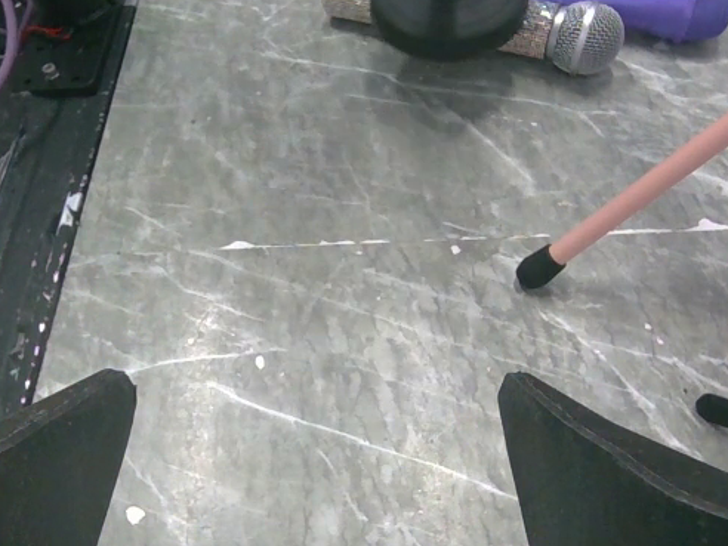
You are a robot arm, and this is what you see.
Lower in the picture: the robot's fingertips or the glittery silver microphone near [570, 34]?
The robot's fingertips
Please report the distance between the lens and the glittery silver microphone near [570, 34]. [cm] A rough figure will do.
45 centimetres
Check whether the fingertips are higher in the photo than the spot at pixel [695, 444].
Yes
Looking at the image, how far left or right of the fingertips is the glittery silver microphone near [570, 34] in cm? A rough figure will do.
Right by 17 centimetres
